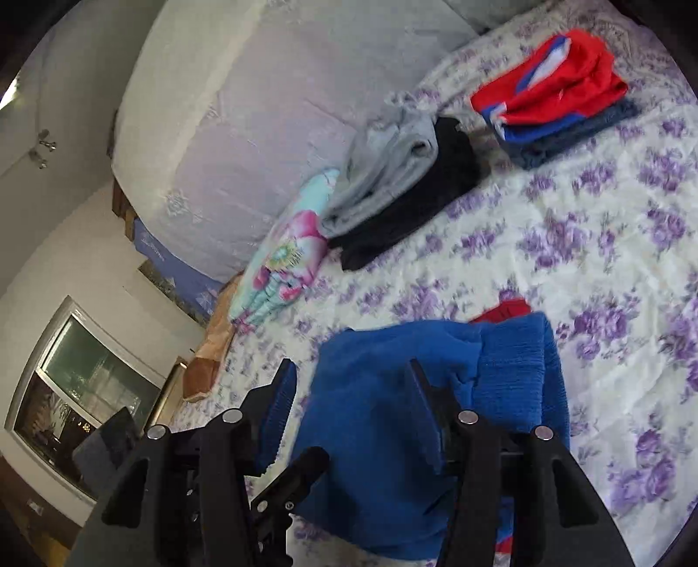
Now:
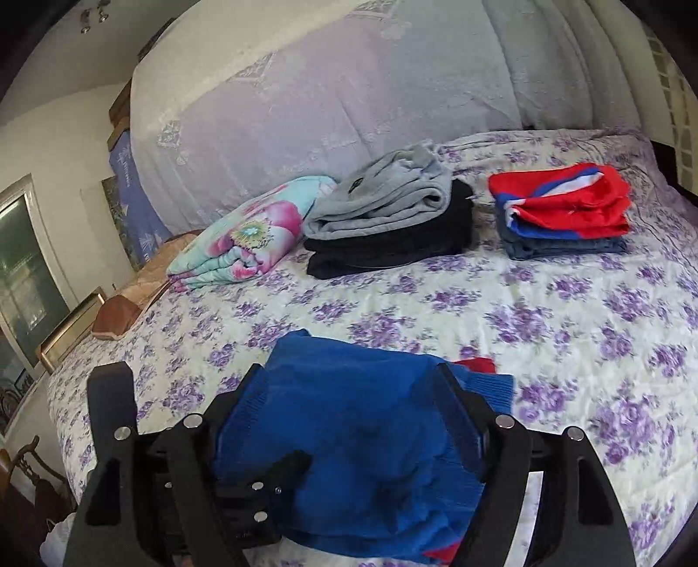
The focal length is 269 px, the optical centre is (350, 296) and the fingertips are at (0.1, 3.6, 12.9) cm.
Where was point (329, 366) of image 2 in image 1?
[353, 359]
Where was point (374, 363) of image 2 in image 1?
[390, 343]
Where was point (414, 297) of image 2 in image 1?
[442, 254]
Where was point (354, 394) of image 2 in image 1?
[377, 380]
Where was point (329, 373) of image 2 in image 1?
[353, 366]
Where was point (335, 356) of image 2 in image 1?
[359, 347]
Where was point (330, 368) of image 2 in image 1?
[354, 361]
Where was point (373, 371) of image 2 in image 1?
[392, 351]
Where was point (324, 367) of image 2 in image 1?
[348, 361]
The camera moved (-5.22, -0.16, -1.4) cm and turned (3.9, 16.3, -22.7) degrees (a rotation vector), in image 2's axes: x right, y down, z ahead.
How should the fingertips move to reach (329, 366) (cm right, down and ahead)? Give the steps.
Match in image 1: (353, 359)
Lens distortion: small
With the camera's turn undone = (353, 359) rotated by (-3.9, -16.3, 22.7) degrees = (245, 362)
Parallax in x = 245 − 329 = -84 px
Pixels from centre = 245 − 350 = -105 px
Depth = (focal length × move right − pixels from centre × move ahead) / parallax = (269 × (-5.22) − (-105) × (-1.4)) / (-84) = (-1404.18 − 147) / (-84) = -1551.18 / (-84) = 18.5 cm
Right of the camera = (x − centre x) × depth / focal length = (329 − 350) × 18.5 / 269 = -1.4 cm
Down from the camera = (y − centre y) × depth / focal length = (366 − 296) × 18.5 / 269 = 4.8 cm
Offset = (right, down, depth) − fingertips = (-1.4, 4.8, 18.5) − (0.1, 3.6, 12.9) = (-1.5, 1.2, 5.6) cm
Between the fingers? no
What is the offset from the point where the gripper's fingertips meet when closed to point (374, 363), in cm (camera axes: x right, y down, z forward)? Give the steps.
Match in image 1: (390, 343)
Lens distortion: small
With the camera's turn undone = (390, 343) rotated by (-3.9, -16.3, 22.7) degrees = (289, 359)
Parallax in x = 289 − 374 = -85 px
Pixels from centre = 289 − 350 = -61 px
Depth = (focal length × move right − pixels from centre × move ahead) / parallax = (269 × (-5.22) − (-61) × (-1.4)) / (-85) = (-1404.18 − 85.4) / (-85) = -1489.58 / (-85) = 17.5 cm
Right of the camera = (x − centre x) × depth / focal length = (374 − 350) × 17.5 / 269 = 1.6 cm
Down from the camera = (y − centre y) × depth / focal length = (363 − 296) × 17.5 / 269 = 4.4 cm
Offset = (right, down, depth) − fingertips = (1.6, 4.4, 17.5) − (0.1, 3.6, 12.9) = (1.5, 0.8, 4.6) cm
Between the fingers? no
